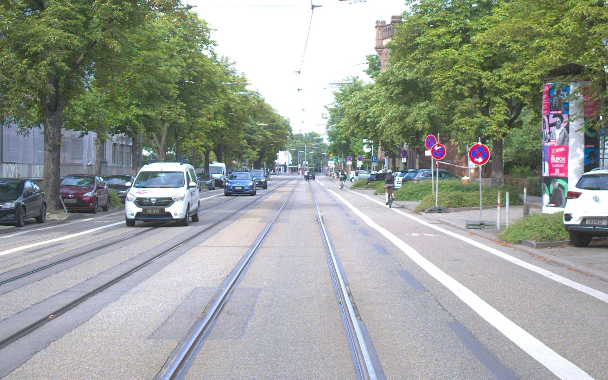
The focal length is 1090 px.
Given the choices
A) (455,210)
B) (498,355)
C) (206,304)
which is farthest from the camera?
(455,210)

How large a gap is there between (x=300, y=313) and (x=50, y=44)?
908 inches

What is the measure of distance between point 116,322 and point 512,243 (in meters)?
14.9

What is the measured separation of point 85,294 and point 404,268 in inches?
234

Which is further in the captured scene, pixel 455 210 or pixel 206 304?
pixel 455 210

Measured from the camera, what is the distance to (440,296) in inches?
527

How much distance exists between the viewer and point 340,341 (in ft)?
31.6

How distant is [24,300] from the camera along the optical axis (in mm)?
12612

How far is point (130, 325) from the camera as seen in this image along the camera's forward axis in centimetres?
1054

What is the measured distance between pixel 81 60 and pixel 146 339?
2874 cm

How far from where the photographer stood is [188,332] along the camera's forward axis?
10.2 meters

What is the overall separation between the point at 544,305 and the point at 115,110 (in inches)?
1399

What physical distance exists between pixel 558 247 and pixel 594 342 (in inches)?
486

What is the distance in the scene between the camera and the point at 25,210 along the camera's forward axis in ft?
102

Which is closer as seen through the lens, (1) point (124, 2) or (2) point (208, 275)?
(2) point (208, 275)

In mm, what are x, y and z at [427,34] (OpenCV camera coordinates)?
(5126, -6166, 44475)

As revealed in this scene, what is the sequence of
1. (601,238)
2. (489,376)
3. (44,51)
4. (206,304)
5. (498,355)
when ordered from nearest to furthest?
(489,376) < (498,355) < (206,304) < (601,238) < (44,51)

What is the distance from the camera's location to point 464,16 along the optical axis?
43.0 meters

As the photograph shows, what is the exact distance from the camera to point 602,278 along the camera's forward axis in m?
16.4

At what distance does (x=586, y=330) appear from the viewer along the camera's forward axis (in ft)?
35.1

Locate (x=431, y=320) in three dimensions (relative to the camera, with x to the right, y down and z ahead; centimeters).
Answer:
(133, 137, 1111)

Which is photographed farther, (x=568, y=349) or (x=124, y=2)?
(x=124, y=2)

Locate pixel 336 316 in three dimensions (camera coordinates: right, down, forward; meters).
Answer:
(0.35, 1.35, 11.28)
